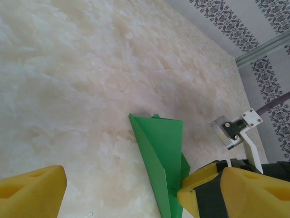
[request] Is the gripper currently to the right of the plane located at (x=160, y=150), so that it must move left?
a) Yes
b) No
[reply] b
